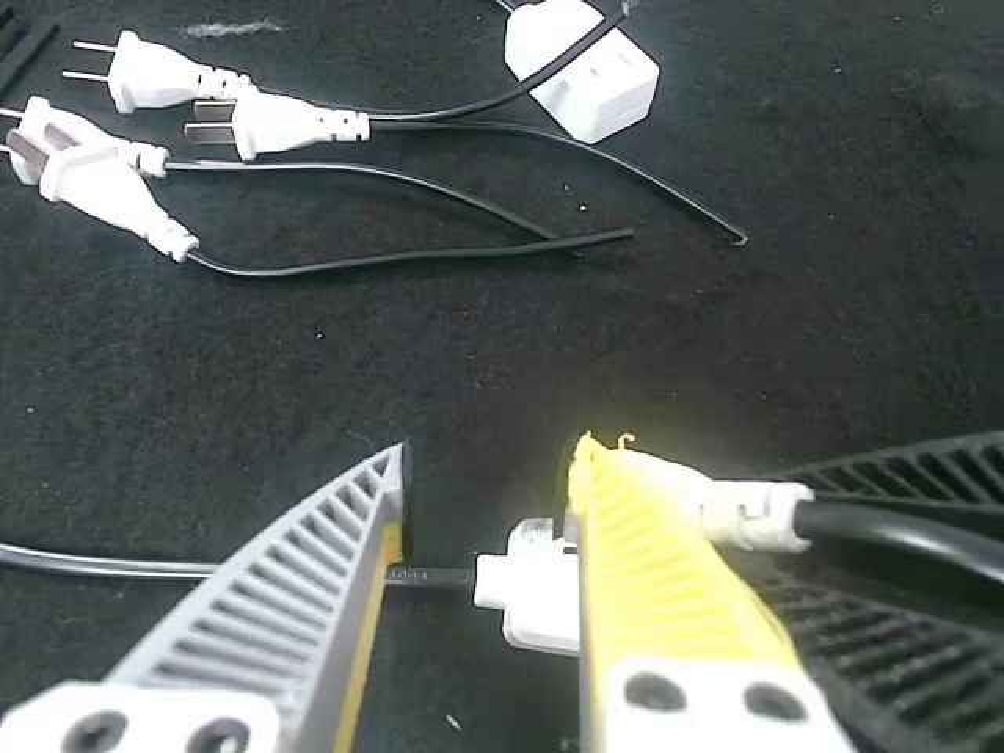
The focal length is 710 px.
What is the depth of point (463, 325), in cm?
20.3
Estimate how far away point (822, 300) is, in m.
0.22
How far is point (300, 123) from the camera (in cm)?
21.6
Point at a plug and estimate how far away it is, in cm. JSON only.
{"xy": [259, 124], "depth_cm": 21.2}
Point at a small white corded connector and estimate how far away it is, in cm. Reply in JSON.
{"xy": [85, 176], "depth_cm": 19.5}
